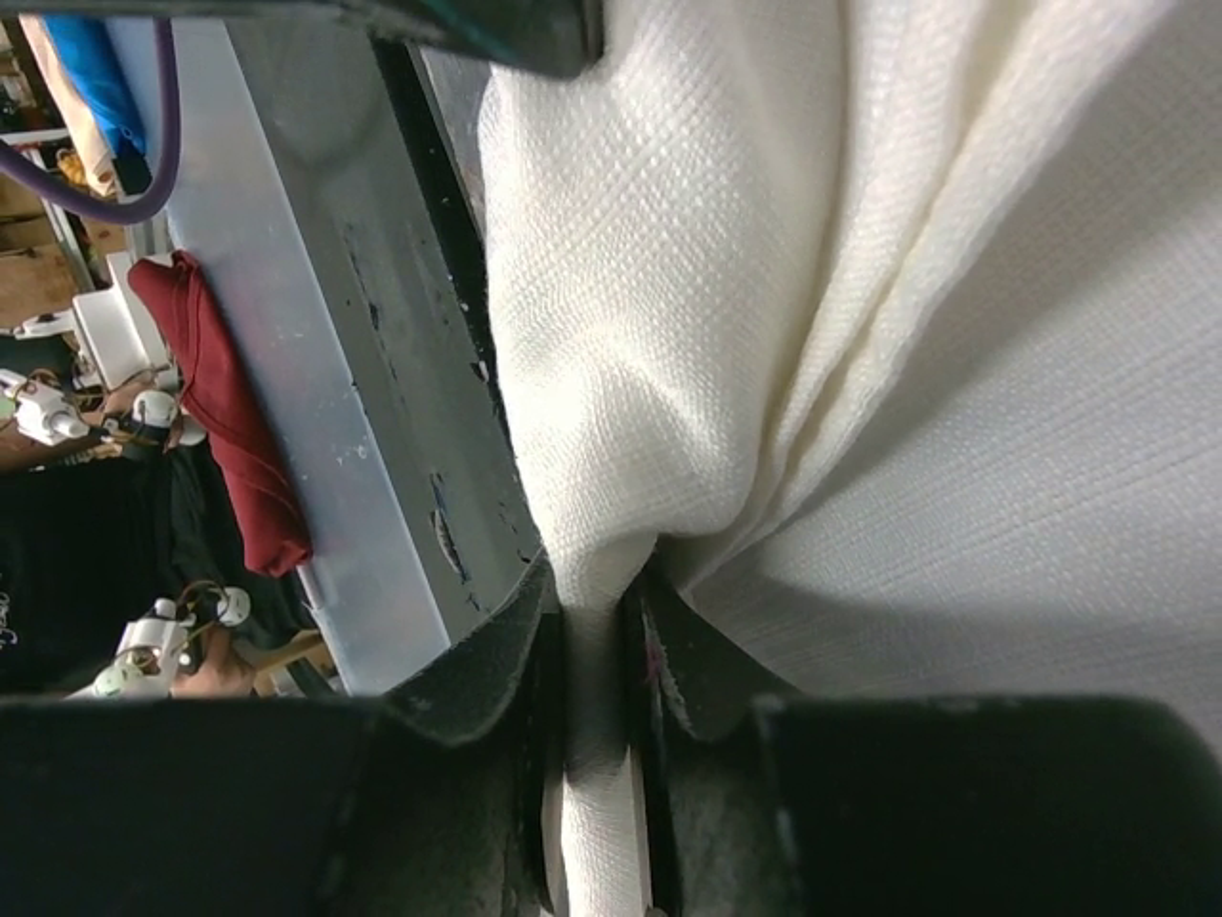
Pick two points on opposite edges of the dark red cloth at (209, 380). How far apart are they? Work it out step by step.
Actual size: about 25.0 cm
Edge pixels: (163, 266), (288, 570)
Size in pixels = sqrt((288 - 163)^2 + (570 - 266)^2) = 329 px
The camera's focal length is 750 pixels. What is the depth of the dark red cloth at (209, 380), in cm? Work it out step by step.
Depth = focal length * actual size / size in pixels = 750 * 25.0 / 329 = 57.0 cm
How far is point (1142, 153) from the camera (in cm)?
6.3
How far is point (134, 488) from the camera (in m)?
0.982
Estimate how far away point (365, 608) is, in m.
0.444
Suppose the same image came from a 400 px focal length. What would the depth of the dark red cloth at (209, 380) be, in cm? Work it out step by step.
Depth = focal length * actual size / size in pixels = 400 * 25.0 / 329 = 30.4 cm
